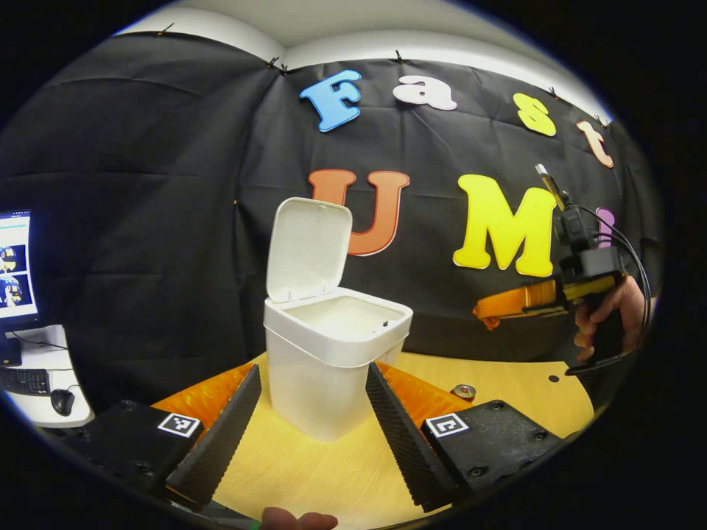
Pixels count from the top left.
How far does point 412,422 lie from the point of view of this shot, in millimetres?
Answer: 75 mm.
Depth reading at point 365,267, in millimetres?
Answer: 676 mm.
depth of point 271,408 relative to point 358,402, how much more
Use millimetres.
Answer: 78 mm.
Not the pixel distance, the real one: how far is point 135,197 from point 177,180, in millimetres?
Answer: 147 mm.
What depth would a depth sensor at the camera report for point 135,197, in millimetres?
Answer: 423 mm.
How much is the distance from point 412,422 to point 358,402, in millimetres?
Answer: 281 mm.
distance camera point 416,362
Use millimetres.
Answer: 635 mm.
How far does point 177,180 lie from the point of view of this shot, in millimetres?
Answer: 518 mm.
